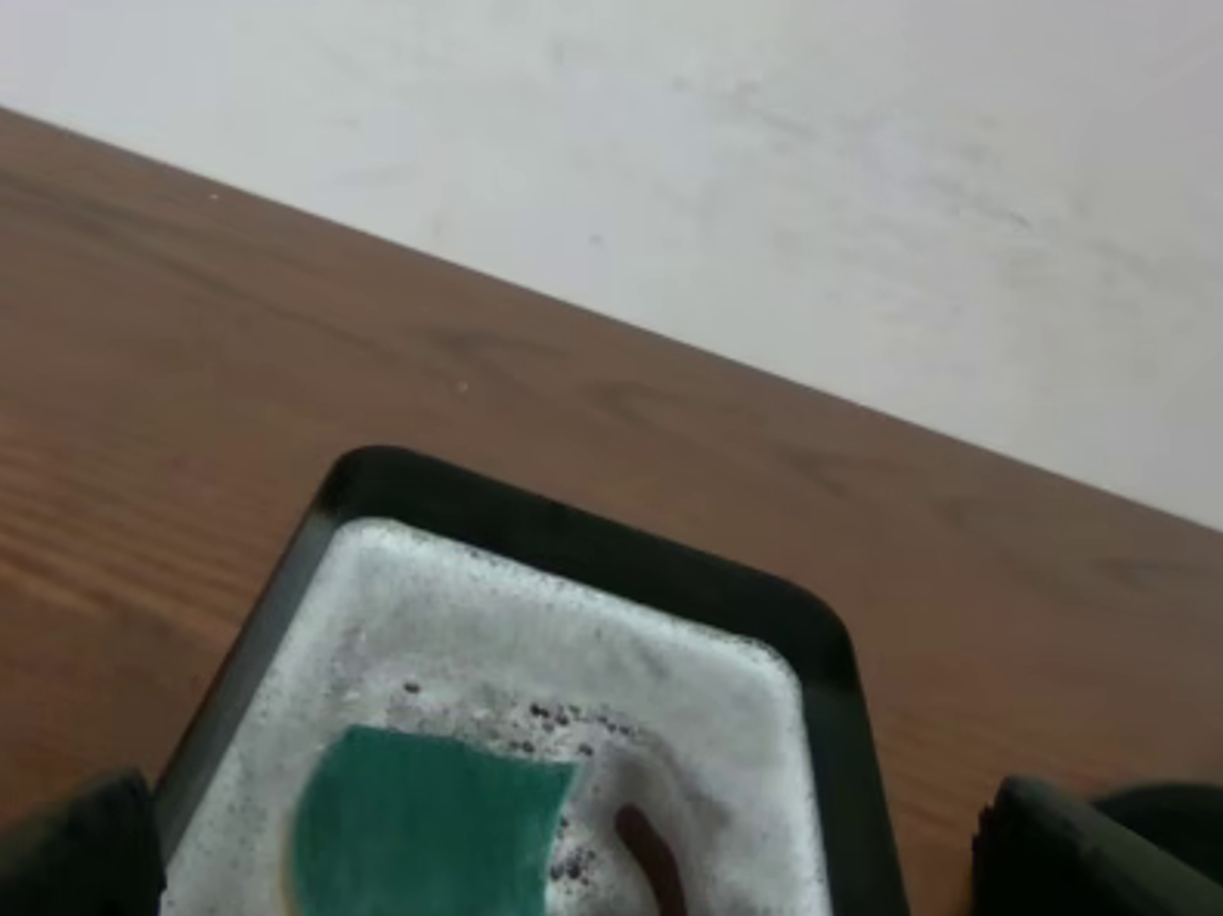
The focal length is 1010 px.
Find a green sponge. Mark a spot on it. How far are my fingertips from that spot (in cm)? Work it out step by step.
Where the fingertips would meet: at (561, 824), depth ≈ 9.5 cm
Green sponge: at (422, 812), depth ≈ 26.4 cm
Forward = object depth − fingertip depth = 26.4 − 9.5 = 16.9 cm
Right of the fingertips ≈ -3.8 cm
Down from the fingertips ≈ 5.7 cm
Total distance = √(forward² + right² + down²) = √(16.9² + (-3.8)² + 5.7²) = 18.2 cm
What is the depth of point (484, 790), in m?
0.277
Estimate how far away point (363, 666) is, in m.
0.300
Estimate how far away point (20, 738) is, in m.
0.259
